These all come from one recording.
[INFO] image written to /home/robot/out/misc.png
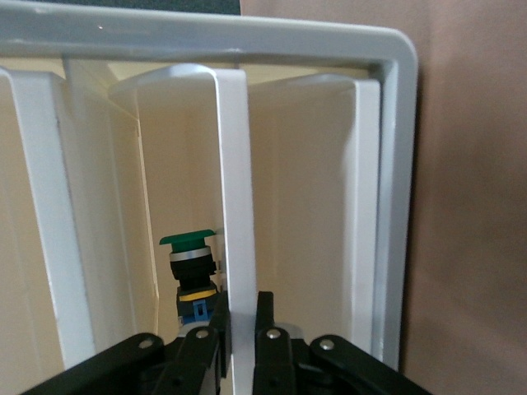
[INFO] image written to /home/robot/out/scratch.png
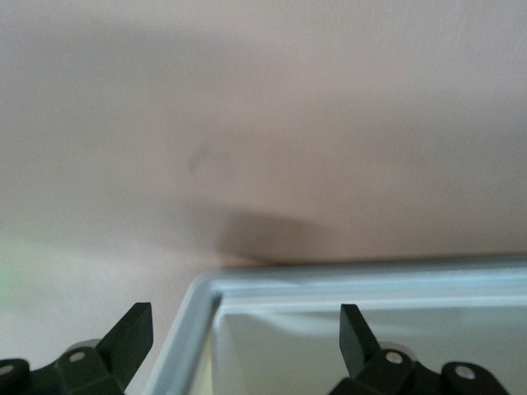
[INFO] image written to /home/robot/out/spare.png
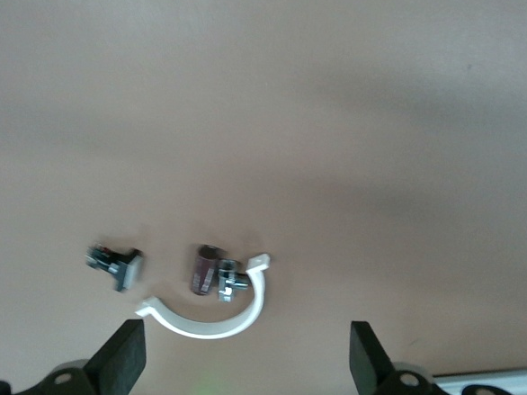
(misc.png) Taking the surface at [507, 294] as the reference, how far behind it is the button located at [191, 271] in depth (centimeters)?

8.3

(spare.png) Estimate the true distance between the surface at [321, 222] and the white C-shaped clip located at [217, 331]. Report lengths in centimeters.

22.2

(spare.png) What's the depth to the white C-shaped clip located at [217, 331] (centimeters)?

49.8

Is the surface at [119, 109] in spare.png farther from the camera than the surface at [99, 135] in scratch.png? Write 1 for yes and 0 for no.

1

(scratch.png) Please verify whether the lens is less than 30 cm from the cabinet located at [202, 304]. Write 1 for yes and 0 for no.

1

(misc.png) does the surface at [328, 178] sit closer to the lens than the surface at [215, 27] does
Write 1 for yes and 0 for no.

0

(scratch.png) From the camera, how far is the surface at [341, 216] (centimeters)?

18.5

